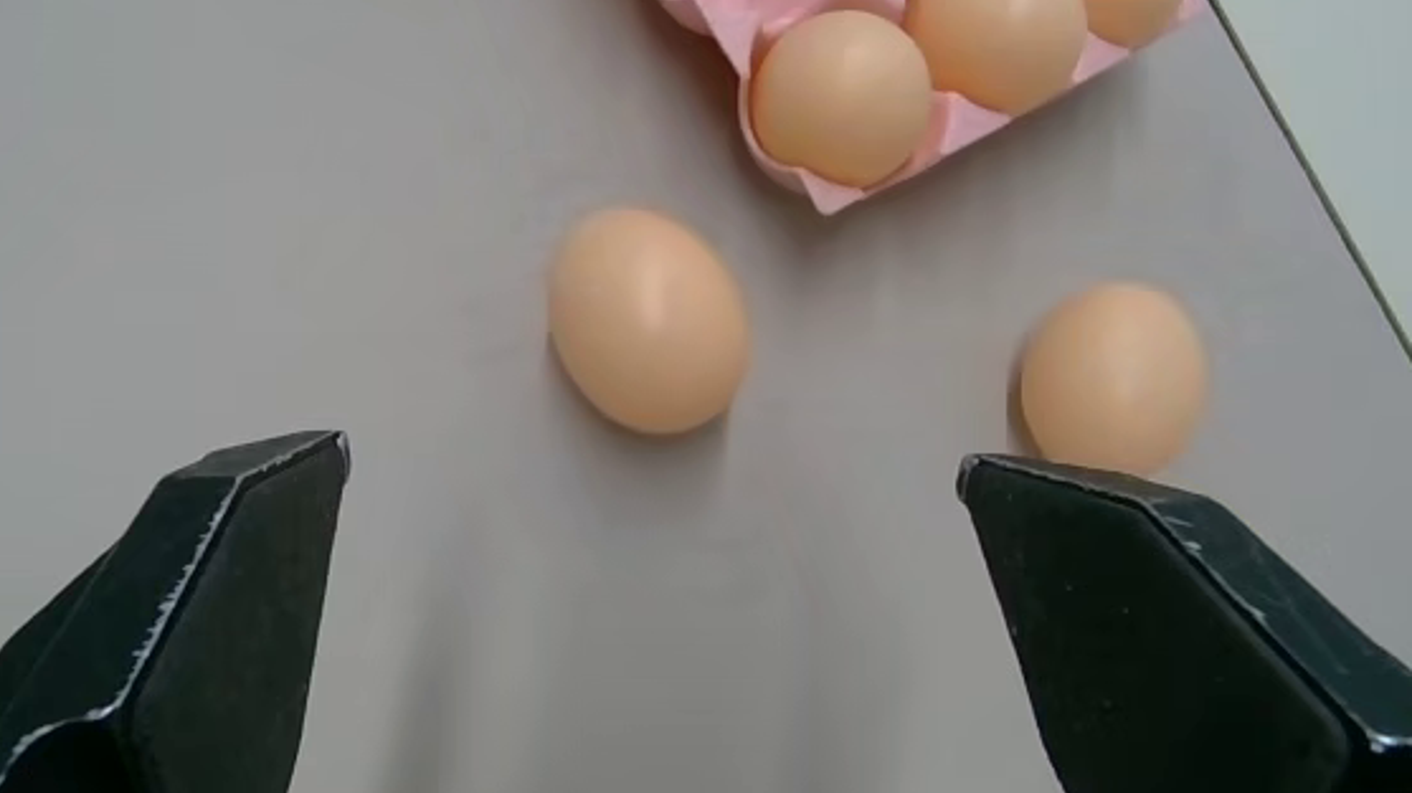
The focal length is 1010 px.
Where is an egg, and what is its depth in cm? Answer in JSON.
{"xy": [647, 317], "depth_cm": 19.0}
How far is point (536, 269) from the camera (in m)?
0.219
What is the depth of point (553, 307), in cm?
20.7
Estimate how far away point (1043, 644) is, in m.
0.089
